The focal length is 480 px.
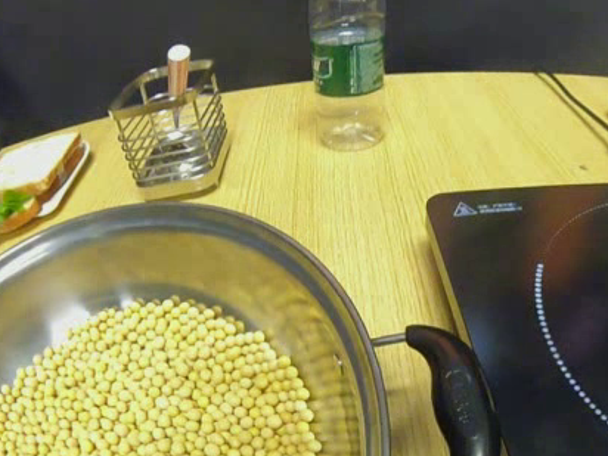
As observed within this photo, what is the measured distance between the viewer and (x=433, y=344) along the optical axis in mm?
157

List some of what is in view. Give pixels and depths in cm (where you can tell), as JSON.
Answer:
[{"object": "plate", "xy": [61, 192], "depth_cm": 43.2}, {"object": "wooden table", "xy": [465, 129], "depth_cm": 43.8}, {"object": "water bottle", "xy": [349, 40]}, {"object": "wire holder", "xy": [173, 129]}]

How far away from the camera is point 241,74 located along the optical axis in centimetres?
59.2

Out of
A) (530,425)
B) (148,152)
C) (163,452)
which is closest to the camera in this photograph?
(530,425)

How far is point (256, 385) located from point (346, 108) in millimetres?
284

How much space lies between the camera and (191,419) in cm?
21.4

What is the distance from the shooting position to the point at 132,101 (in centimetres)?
42.0

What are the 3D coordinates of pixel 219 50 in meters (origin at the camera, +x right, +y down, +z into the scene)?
(-0.125, -0.259, 0.567)

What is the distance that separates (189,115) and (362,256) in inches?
8.33

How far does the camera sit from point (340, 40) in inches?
14.31

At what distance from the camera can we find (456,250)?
230 millimetres

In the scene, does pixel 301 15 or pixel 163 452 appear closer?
pixel 163 452

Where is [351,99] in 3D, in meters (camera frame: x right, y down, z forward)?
(0.036, -0.129, 0.400)

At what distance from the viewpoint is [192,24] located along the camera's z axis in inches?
21.17

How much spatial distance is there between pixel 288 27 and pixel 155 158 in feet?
0.881

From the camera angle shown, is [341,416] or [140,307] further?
[140,307]

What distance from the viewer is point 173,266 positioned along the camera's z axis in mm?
266

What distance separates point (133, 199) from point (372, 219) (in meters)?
0.227
